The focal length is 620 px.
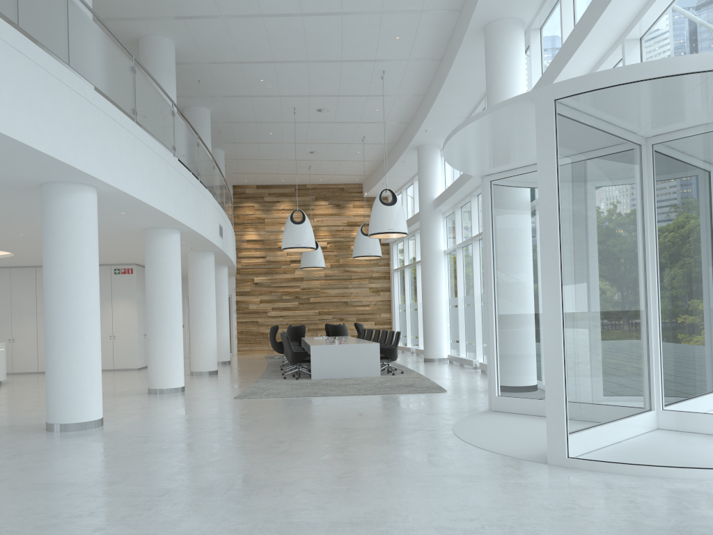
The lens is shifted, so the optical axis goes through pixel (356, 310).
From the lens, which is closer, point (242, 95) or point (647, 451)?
point (647, 451)

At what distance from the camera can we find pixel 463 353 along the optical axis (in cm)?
1667

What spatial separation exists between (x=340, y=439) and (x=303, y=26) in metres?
8.21

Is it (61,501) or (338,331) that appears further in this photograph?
(338,331)

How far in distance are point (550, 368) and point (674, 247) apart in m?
1.34

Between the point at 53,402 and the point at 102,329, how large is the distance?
10.8m

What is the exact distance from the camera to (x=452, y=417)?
778cm

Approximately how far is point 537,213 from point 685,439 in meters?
3.73

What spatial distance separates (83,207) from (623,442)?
670cm

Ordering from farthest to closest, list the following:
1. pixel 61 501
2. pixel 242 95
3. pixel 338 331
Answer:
1. pixel 338 331
2. pixel 242 95
3. pixel 61 501

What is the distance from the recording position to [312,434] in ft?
22.8

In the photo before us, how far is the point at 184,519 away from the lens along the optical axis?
4.06 m

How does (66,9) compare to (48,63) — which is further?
(66,9)

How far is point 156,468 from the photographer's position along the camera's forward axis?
218 inches

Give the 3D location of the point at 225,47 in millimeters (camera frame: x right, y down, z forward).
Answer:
(-2566, -5172, 12135)

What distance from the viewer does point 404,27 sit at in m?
11.6

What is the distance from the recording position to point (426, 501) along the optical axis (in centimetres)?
429

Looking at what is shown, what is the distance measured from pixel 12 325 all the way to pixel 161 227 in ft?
29.6

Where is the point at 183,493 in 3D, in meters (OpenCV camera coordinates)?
(-1.31, 1.39, 4.68)

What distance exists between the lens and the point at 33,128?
6214mm

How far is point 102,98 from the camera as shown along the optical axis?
7.77 metres

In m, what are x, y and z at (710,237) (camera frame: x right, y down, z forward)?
(2.65, -0.54, 4.62)

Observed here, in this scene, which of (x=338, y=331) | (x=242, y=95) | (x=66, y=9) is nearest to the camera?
(x=66, y=9)
